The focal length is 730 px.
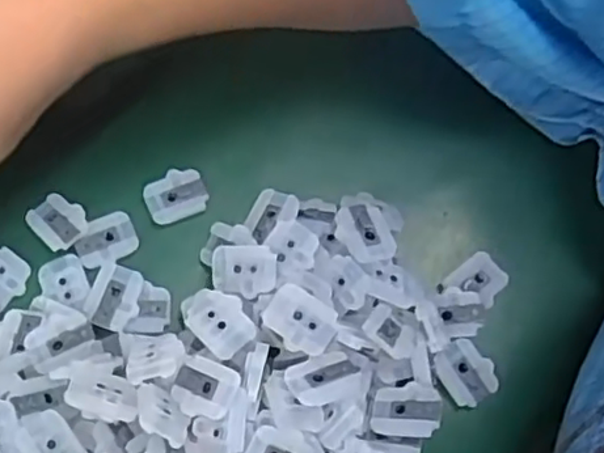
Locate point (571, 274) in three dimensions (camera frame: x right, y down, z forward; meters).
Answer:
(0.096, 0.019, 0.283)

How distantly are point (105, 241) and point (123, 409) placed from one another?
70 millimetres

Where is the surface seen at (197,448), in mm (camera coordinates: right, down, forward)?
(-31, 65, 208)

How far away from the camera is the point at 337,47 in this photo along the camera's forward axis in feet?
0.933

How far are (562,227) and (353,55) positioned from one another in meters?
0.099

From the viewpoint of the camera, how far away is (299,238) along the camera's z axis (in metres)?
0.244

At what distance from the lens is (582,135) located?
11.41 inches

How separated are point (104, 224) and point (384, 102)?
4.61 inches

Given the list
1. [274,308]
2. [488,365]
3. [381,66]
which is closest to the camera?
[274,308]

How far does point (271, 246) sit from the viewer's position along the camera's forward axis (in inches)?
9.49

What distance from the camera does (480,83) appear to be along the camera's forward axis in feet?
0.962

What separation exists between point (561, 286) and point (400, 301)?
75 mm

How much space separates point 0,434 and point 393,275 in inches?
5.25

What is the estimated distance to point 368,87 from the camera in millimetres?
292

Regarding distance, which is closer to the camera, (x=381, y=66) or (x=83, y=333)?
(x=83, y=333)

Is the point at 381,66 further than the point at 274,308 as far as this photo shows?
Yes

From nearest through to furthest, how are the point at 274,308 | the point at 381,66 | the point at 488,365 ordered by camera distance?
the point at 274,308 → the point at 488,365 → the point at 381,66

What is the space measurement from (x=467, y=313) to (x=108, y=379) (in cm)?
12.3

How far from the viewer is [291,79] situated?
287 mm

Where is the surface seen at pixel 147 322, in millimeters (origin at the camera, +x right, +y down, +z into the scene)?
(-52, 33, 242)

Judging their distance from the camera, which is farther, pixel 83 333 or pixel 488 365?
pixel 488 365

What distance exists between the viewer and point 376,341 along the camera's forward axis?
22.6 centimetres

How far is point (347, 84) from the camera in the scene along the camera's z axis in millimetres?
291
